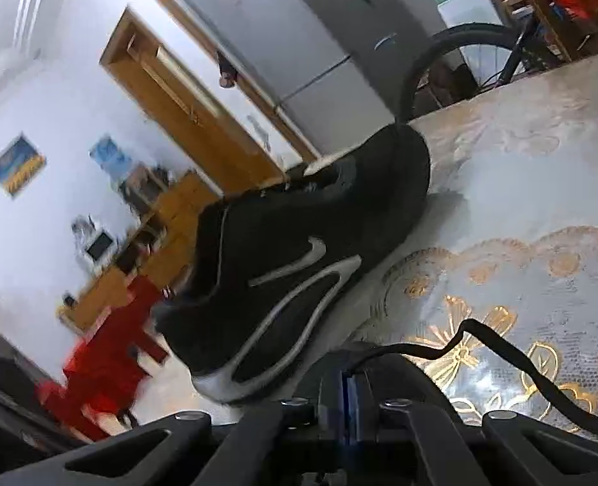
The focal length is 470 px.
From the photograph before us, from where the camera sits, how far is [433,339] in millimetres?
289

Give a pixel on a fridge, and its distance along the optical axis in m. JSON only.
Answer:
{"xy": [292, 22], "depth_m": 1.771}

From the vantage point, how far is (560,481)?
0.06 meters

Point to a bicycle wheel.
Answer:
(445,55)

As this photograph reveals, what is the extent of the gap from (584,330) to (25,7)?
3753mm

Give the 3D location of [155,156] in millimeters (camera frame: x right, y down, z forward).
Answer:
(-1210, -724, 3893)

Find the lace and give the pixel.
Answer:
(568, 402)

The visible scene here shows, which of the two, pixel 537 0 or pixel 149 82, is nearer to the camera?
pixel 537 0

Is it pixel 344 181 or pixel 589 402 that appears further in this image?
pixel 344 181

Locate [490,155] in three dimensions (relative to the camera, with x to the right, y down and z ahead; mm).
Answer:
(168, -79, 400)

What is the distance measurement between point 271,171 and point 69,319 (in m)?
1.93

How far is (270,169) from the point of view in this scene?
372.9 centimetres

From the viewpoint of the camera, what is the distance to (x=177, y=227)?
3732 millimetres

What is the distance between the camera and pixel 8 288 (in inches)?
126.55

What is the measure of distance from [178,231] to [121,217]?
20.52 inches

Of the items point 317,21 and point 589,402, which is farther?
point 317,21

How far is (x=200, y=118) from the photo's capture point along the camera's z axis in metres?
3.66

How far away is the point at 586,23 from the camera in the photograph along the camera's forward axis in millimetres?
1039

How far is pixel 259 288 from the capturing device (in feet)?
1.19

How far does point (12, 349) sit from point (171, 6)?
2681 millimetres
